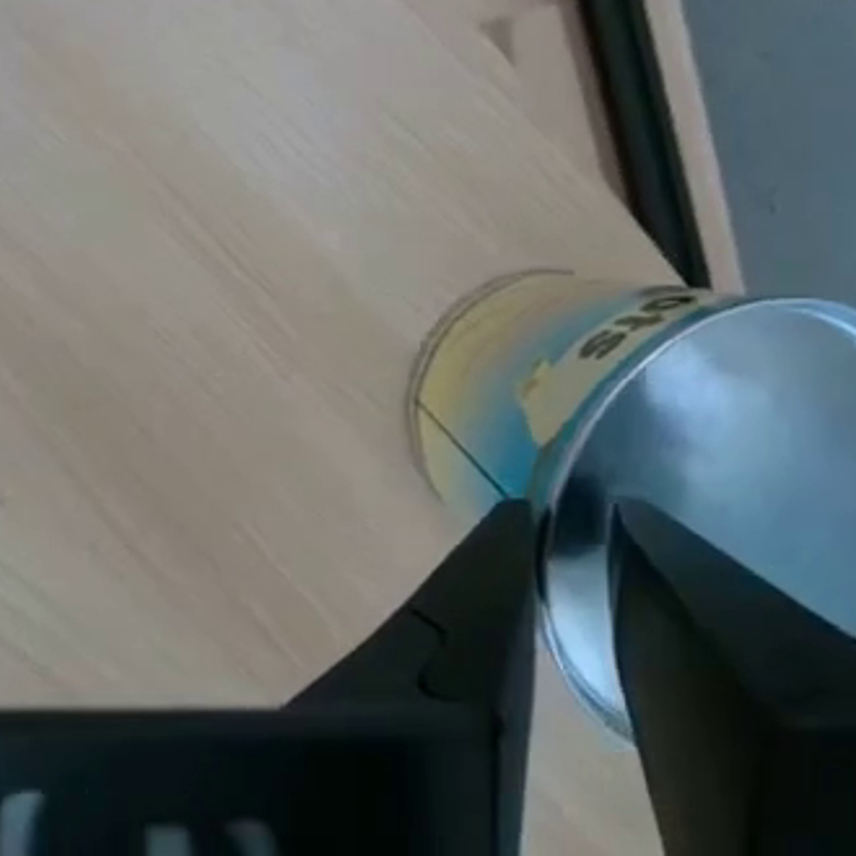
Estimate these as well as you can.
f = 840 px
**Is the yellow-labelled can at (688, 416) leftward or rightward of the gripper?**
right

